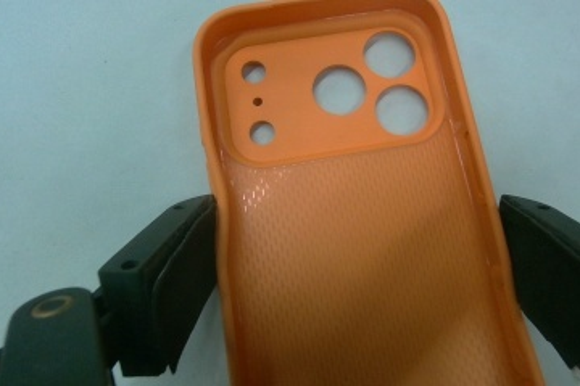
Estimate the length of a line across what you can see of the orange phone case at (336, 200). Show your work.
Real span ≈ 6.7 cm
Endpoints: (219, 214), (489, 183)
Span in the image = √((489 − 219)² + (214 − 183)²) = 272 px
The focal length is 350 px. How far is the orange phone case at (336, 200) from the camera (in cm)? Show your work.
Depth = focal length × real span ÷ span in the image = 350 × 6.7 ÷ 272 = 8.6 cm
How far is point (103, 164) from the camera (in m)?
0.11
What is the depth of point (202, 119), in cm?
8.8
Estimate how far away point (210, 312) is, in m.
0.09
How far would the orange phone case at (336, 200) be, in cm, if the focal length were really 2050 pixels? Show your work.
Depth = focal length × real span ÷ span in the image = 2050 × 6.7 ÷ 272 = 50.5 cm
